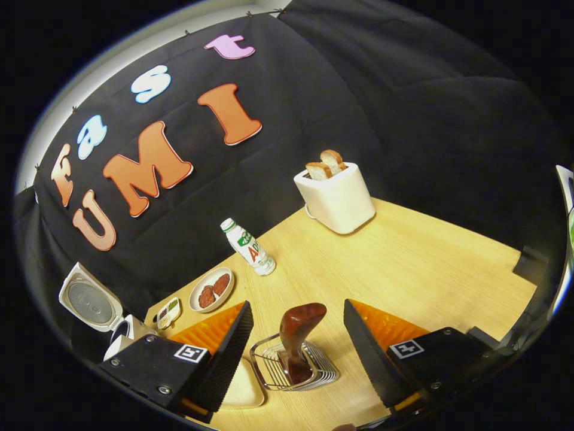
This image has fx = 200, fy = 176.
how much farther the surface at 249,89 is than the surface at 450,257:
0.370 metres.
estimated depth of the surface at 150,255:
0.707 metres.
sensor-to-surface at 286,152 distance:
0.730 metres.
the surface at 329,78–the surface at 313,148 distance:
0.411 metres.
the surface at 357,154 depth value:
0.794 metres.
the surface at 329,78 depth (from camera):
0.631 metres.
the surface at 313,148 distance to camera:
0.741 metres.
